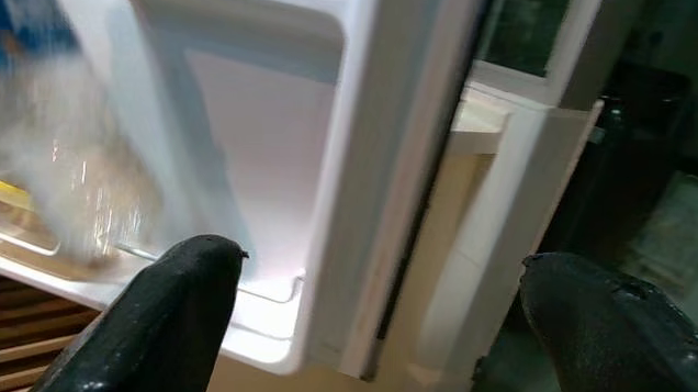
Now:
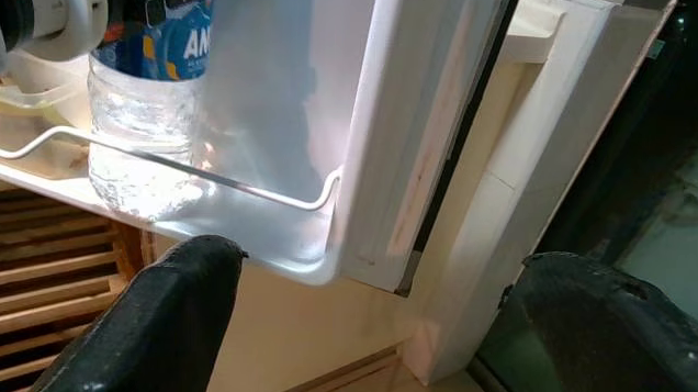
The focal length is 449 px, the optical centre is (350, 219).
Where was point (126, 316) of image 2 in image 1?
on the gripper
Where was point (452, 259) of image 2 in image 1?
[426, 331]
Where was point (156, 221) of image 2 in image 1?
hidden
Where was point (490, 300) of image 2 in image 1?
[465, 371]
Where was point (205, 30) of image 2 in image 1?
moved
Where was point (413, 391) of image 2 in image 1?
out of view
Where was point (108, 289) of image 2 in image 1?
hidden
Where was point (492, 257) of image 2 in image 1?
[464, 329]
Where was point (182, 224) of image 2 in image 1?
hidden
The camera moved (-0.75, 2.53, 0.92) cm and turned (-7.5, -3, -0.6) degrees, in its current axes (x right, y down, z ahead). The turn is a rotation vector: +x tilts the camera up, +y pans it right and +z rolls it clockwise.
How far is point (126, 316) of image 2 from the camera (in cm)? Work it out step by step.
Match in image 1: it moves with the camera, so can't triangulate
Depth ~ 6.4 cm
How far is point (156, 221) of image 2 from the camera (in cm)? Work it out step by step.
Match in image 1: hidden, so can't triangulate
Depth ~ 27.6 cm
